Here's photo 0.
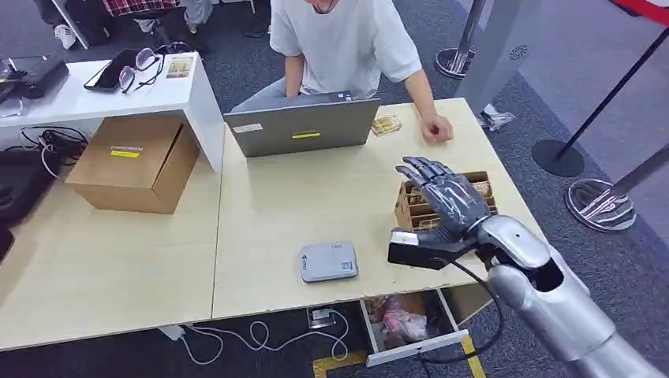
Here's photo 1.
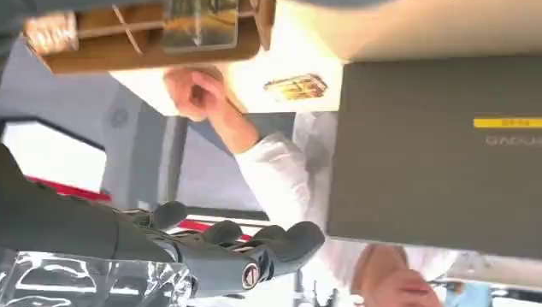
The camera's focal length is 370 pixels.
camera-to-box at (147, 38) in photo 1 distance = 28 cm
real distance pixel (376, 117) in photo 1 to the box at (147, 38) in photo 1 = 30 cm
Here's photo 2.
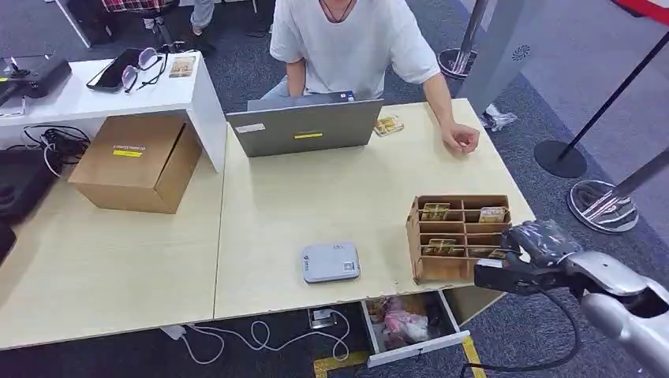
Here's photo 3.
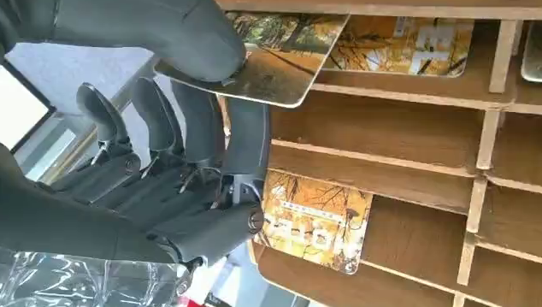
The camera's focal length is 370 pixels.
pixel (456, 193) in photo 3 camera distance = 16 cm
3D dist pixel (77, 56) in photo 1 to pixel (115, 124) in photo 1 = 123 cm
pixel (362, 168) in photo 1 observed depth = 44 cm
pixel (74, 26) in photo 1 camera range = 27 cm
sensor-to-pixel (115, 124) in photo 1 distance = 144 cm
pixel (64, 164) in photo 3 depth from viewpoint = 102 cm
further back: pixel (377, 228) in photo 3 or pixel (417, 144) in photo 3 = pixel (377, 228) in photo 3
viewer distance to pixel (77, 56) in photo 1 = 30 cm
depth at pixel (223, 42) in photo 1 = 24 cm
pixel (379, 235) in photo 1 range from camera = 41 cm
